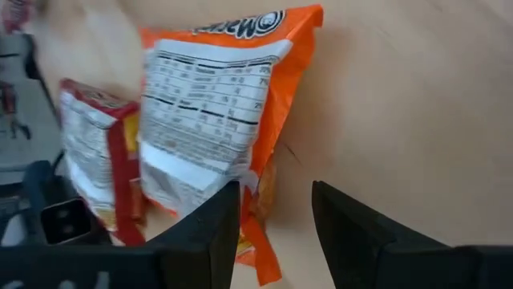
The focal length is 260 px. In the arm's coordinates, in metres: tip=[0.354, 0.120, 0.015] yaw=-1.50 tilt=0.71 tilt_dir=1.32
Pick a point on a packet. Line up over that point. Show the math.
Packet: at (225, 68)
Where the gripper would land: (305, 178)
Gap right in the image ≈ -0.023 m
Gap up in the image ≈ 0.050 m
Image right, in the arm's axes = (cos(yaw), sin(yaw)) = (cos(-1.50), sin(-1.50)) = (0.071, -0.997)
Image up, in the arm's axes = (-sin(yaw), cos(yaw)) = (0.997, 0.071)
Move = gap right · image right + gap up · image up = -0.023 · (0.071, -0.997) + 0.050 · (0.997, 0.071) = (0.048, 0.026) m
Target = tip + move = (0.354, 0.120) + (0.048, 0.026) = (0.402, 0.146) m
Distance to move = √(0.048² + 0.026²) = 0.055 m
Lined up before moving (within 0.02 m)? 0.055 ≥ 0.02, so no
